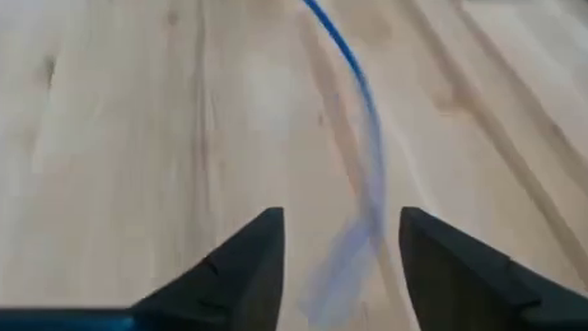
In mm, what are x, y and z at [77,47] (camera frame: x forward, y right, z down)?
(372, -195, -106)

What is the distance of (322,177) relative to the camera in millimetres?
287

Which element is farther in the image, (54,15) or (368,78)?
(54,15)

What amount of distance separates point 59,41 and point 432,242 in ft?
1.322

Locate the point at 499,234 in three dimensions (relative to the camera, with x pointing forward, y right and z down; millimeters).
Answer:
(260, 132, 44)

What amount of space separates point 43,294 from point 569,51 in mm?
456

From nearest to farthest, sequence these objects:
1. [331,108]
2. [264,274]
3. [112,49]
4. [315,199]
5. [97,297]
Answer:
1. [264,274]
2. [97,297]
3. [315,199]
4. [331,108]
5. [112,49]

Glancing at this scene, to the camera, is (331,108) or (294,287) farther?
(331,108)

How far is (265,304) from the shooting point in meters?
0.076

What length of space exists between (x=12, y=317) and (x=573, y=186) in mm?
329

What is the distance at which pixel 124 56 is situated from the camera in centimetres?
36.5

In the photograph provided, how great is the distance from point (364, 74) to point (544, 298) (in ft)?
1.009

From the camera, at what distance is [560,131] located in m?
0.310

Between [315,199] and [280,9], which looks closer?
[315,199]

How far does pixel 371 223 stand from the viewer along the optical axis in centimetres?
26.6

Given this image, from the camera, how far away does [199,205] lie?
10.80 inches

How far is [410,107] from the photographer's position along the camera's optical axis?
327 mm

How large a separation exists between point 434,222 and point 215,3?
1.259ft

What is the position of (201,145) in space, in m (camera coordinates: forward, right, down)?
(0.305, -0.068, -0.015)

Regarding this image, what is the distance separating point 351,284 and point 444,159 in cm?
11.9

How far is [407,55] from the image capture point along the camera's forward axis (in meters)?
0.366

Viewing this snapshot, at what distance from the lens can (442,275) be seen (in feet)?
0.259

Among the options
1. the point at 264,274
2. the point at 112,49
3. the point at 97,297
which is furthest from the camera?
the point at 112,49
